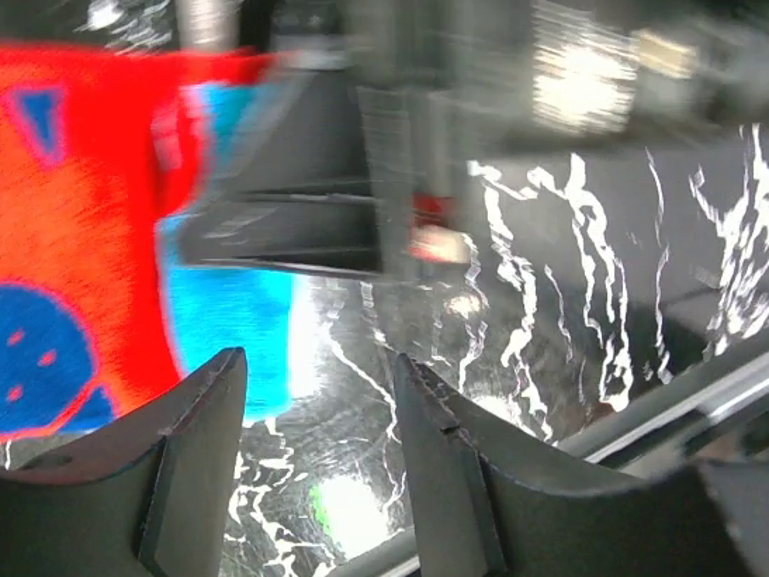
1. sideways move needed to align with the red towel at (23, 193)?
Left: 9.9 cm
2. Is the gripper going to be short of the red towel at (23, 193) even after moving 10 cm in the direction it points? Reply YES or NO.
NO
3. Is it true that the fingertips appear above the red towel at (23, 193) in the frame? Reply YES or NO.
NO
